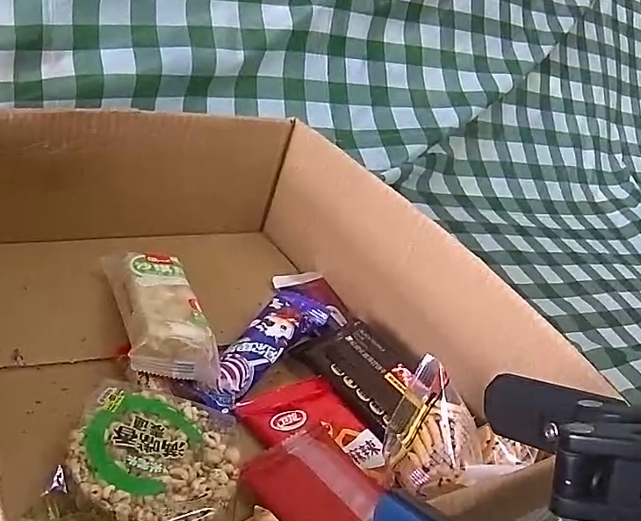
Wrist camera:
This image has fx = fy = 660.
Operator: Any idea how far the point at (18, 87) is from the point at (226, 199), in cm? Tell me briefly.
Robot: The point at (18, 87) and the point at (226, 199) are 24.8cm apart.
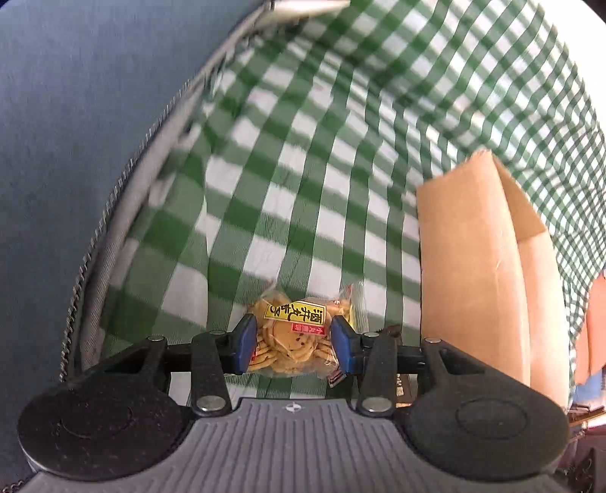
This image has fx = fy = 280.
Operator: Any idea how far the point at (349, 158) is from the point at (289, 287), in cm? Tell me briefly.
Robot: The point at (349, 158) and the point at (289, 287) are 18.7cm apart.
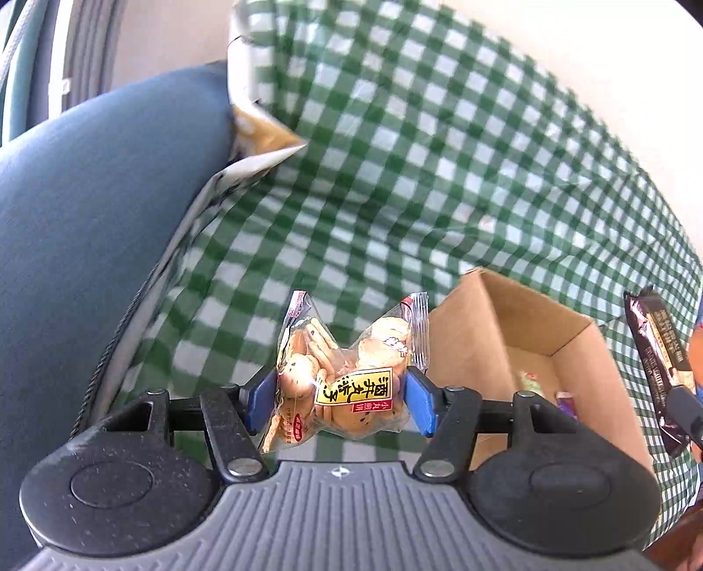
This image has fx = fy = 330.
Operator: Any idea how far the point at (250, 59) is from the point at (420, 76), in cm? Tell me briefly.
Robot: The point at (250, 59) and the point at (420, 76) are 26.8cm apart.
